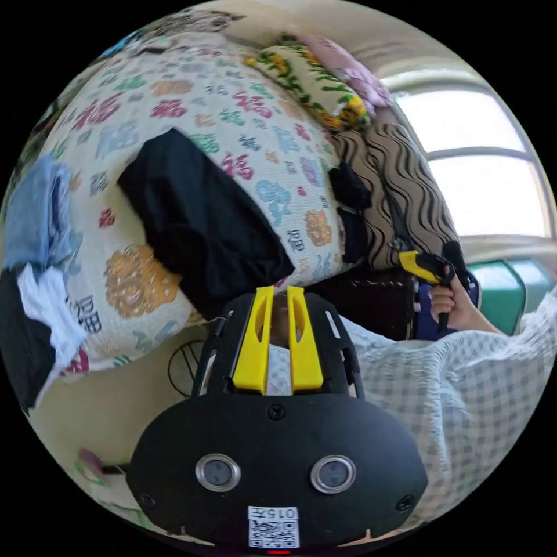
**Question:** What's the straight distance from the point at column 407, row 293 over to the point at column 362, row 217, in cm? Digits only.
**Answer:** 56.7

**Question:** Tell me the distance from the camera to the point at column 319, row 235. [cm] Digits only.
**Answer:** 69.6

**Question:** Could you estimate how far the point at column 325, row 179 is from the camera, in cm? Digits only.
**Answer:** 76.4

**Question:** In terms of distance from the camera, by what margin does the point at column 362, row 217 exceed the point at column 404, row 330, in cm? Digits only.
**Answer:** 26.3

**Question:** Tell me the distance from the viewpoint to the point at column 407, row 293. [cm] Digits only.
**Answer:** 64.0

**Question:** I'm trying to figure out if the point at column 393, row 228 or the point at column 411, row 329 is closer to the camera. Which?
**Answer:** point at column 411, row 329

